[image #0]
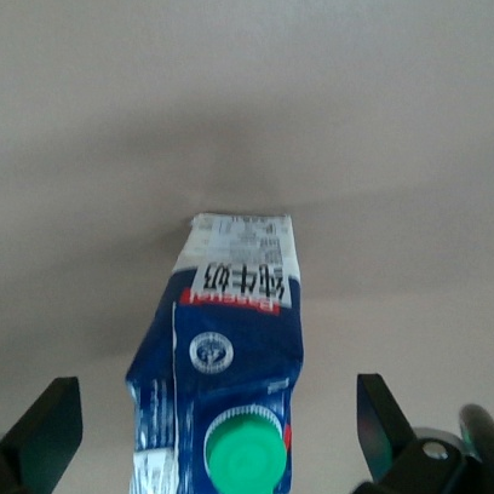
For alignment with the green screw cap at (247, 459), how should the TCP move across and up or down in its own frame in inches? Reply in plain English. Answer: Go 0.4 inches right and 1.4 inches down.
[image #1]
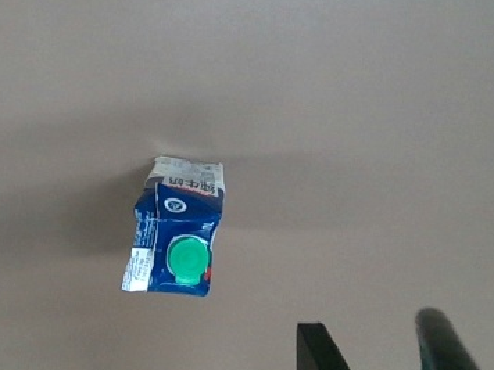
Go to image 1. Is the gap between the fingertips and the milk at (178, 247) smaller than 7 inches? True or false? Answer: False
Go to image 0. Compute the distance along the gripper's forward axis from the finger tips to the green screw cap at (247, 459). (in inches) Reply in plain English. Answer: Roughly 0.3 inches ahead of the tips.
